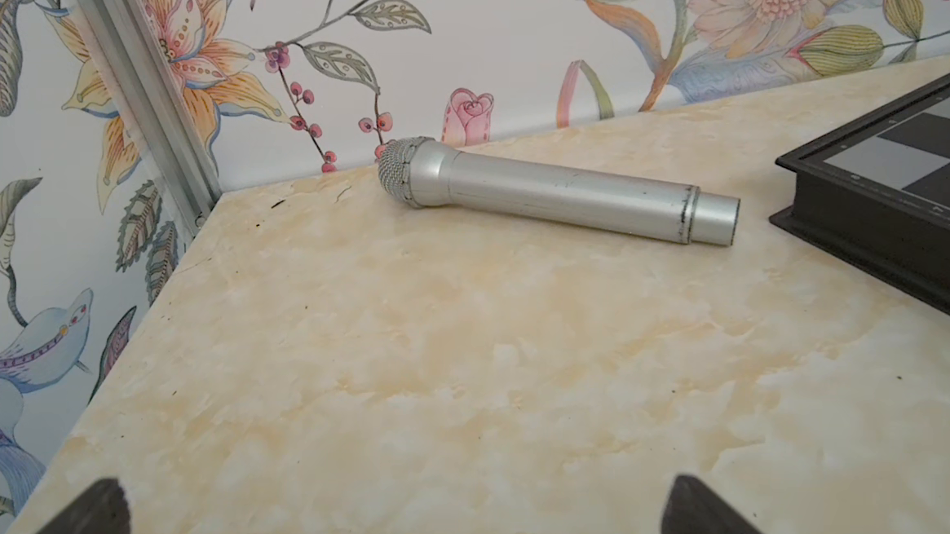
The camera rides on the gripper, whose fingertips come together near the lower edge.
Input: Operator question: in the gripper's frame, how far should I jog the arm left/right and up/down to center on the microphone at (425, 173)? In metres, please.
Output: 0.018 meters to the right / 0.067 meters down
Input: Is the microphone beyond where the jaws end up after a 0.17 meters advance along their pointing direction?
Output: yes
